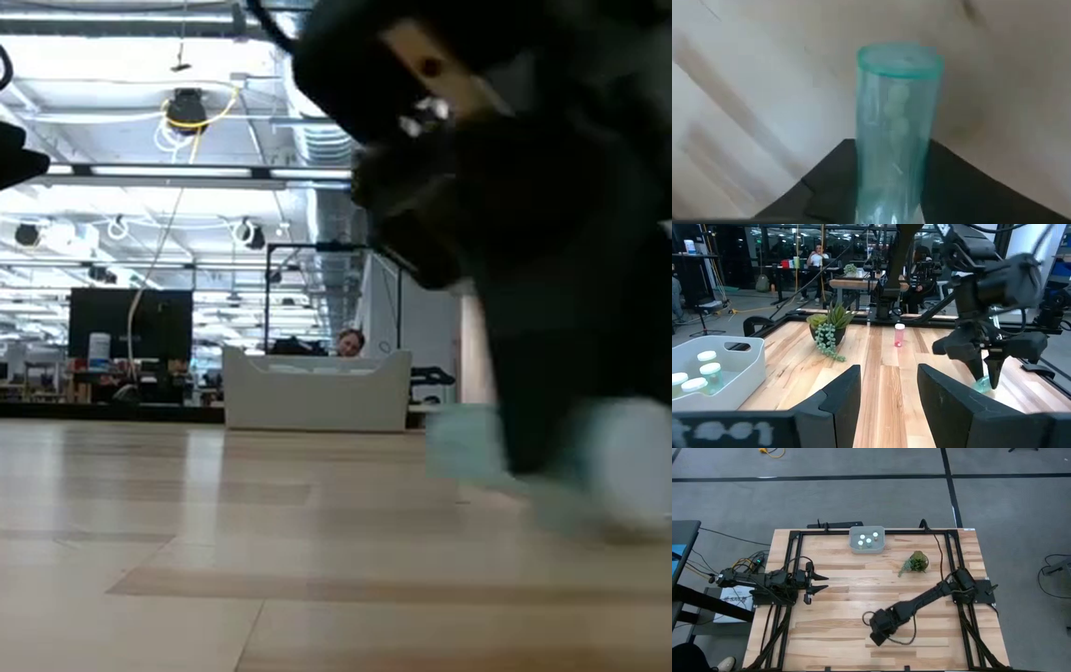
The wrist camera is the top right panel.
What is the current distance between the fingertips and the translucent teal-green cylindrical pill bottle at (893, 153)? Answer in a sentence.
The Euclidean distance from the gripper fingertips to the translucent teal-green cylindrical pill bottle at (893, 153) is 0.016 metres.
